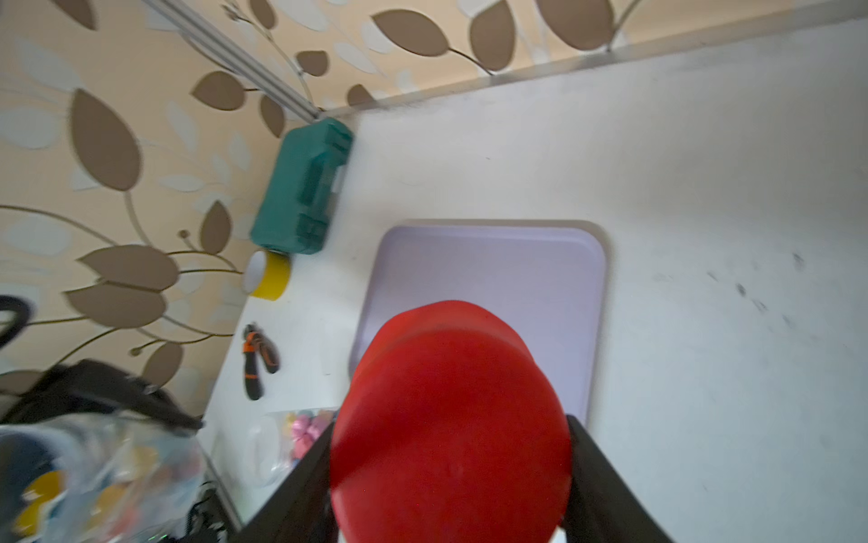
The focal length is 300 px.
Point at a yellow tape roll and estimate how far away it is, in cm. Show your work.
Pixel: (269, 279)
Opposite edges: (261, 298), (272, 252)
Size in pixels = √((272 - 261)² + (298 - 252)²) = 47 px
Real size ≈ 8.6 cm
Depth = focal length × real size / size in pixels = 300 × 8.6 / 47 = 54.9 cm
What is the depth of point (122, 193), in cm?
55.2
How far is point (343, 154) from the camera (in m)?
0.588
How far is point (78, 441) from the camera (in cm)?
17.9
